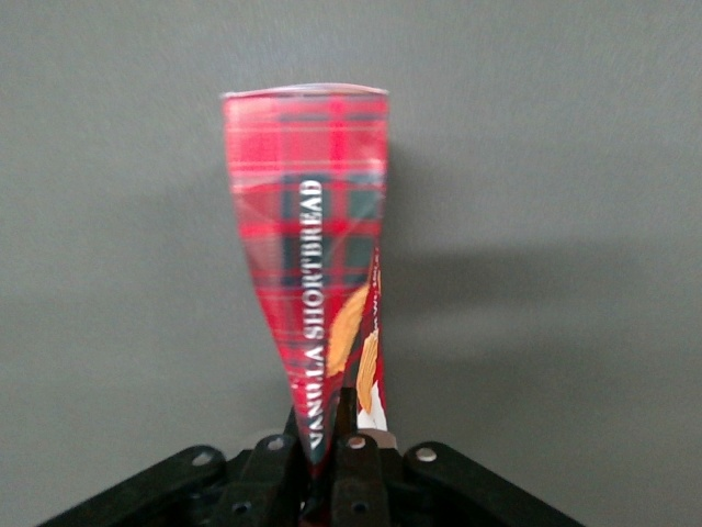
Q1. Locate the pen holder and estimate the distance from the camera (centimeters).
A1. The camera can't see the pen holder from here.

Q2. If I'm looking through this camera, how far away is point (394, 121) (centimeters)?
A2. 20 cm.

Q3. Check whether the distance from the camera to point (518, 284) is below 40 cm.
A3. Yes.

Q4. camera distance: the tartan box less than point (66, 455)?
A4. Yes.

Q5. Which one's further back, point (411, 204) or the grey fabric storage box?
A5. I can't see the grey fabric storage box here.

